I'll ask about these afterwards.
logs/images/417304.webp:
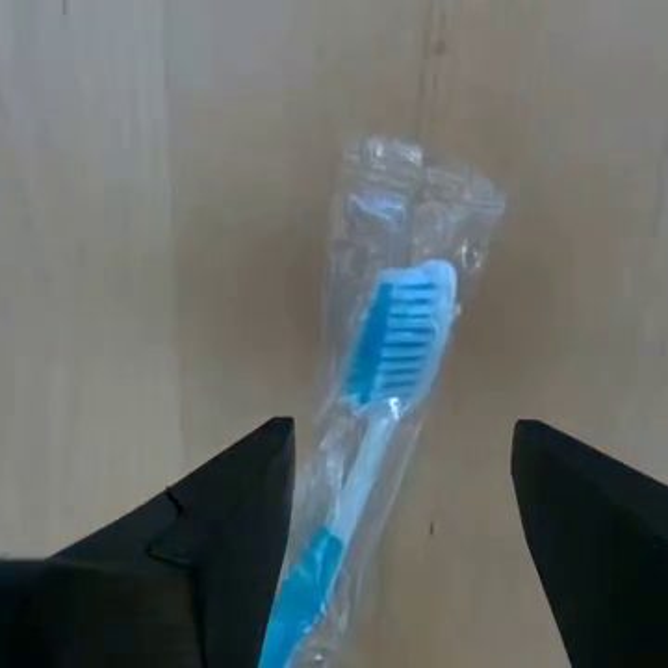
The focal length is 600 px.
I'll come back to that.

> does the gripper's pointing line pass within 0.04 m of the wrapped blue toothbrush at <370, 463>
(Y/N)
Y
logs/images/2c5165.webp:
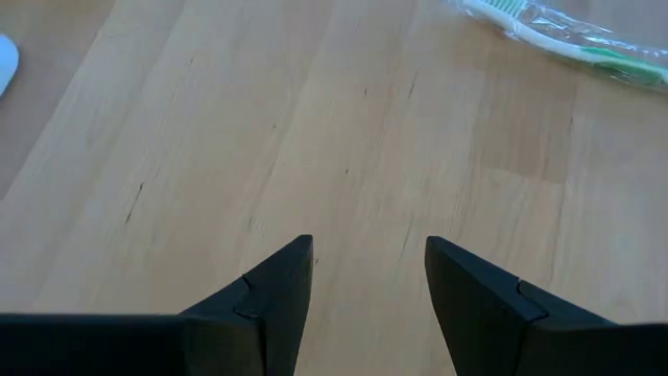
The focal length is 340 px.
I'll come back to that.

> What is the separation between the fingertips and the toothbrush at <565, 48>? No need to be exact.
0.16 m
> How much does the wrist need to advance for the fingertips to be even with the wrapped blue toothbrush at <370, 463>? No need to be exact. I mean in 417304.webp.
0.02 m
